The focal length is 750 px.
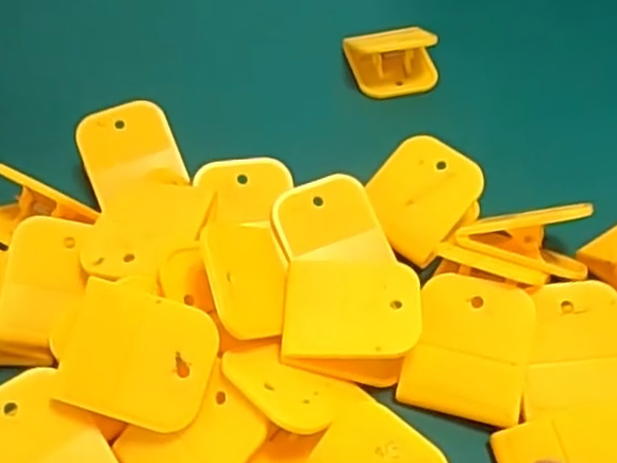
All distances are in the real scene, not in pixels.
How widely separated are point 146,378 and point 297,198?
0.113m

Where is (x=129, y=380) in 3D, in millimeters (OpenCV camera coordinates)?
(-67, 56, 279)

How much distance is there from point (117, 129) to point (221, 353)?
0.523ft

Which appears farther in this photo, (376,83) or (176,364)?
(376,83)

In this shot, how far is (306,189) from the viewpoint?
13.81 inches

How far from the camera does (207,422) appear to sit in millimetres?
282

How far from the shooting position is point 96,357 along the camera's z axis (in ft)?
0.926

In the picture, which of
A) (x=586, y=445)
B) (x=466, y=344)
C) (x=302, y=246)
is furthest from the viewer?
(x=302, y=246)

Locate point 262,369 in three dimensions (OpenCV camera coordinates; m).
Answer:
(-0.018, 0.053, 0.287)

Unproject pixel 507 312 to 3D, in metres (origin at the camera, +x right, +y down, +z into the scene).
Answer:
(0.080, 0.032, 0.302)

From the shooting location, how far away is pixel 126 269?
310 mm

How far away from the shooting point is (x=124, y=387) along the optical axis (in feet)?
0.916

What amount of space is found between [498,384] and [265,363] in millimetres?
91

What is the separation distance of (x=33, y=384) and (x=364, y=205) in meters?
0.163

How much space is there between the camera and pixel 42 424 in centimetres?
28.4

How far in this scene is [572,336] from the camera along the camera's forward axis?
11.90 inches

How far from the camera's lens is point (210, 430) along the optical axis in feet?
0.922

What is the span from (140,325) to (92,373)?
2.6 cm

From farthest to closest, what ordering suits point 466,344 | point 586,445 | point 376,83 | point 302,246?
point 376,83 → point 302,246 → point 466,344 → point 586,445

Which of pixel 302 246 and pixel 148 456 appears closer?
pixel 148 456

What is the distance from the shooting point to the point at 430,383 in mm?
301

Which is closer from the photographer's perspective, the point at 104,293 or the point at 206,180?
the point at 104,293

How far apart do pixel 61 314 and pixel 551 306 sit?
0.195 metres
